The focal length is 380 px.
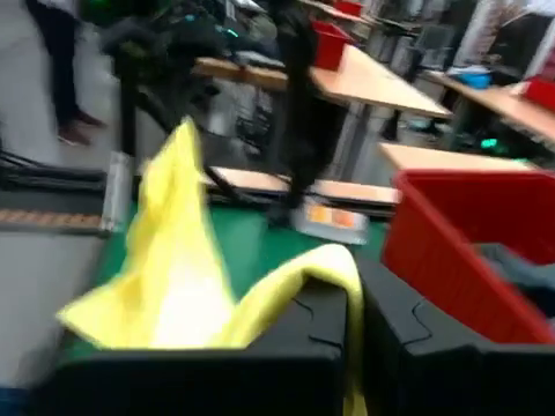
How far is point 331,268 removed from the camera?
0.279ft

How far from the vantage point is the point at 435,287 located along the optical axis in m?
0.597

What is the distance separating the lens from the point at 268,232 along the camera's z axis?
818mm

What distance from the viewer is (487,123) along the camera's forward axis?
336.9 cm

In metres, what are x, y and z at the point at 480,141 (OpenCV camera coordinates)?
(1.928, -0.632, 3.378)

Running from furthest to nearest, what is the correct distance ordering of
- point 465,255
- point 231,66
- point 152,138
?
point 231,66 > point 152,138 > point 465,255

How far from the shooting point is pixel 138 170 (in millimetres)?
772

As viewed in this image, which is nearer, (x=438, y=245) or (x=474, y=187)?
(x=438, y=245)

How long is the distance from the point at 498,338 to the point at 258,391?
538 mm

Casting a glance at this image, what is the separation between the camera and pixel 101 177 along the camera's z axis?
837mm

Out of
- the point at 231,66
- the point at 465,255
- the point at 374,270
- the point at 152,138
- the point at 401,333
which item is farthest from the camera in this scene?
the point at 231,66

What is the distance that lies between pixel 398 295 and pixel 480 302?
0.501 m

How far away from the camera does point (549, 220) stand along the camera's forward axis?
79.7 centimetres

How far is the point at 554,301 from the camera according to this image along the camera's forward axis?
23.20 inches

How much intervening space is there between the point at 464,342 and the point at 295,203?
0.800 m

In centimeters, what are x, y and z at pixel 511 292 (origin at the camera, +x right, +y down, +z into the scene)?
(29.5, 10.8, 44.4)

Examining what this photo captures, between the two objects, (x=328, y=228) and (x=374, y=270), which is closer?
(x=374, y=270)

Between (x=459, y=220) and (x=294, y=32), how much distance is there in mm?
524

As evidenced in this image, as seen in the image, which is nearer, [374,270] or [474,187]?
[374,270]

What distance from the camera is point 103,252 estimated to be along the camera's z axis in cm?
70.9

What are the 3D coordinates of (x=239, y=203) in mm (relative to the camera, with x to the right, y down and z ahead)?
(-83, -9, 864)

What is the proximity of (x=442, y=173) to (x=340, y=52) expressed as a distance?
173.8cm

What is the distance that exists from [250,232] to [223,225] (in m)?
0.059
